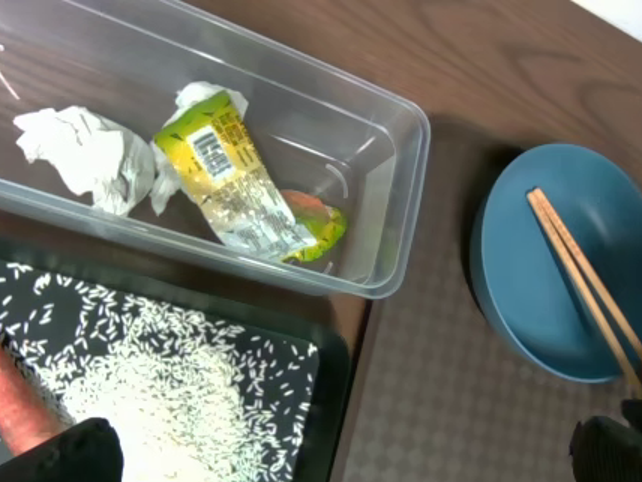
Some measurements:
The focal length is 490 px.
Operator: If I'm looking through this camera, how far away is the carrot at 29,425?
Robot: ~28.1 cm
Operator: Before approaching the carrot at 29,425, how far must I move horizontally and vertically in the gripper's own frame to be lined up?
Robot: Left: 18.3 cm, down: 13.2 cm
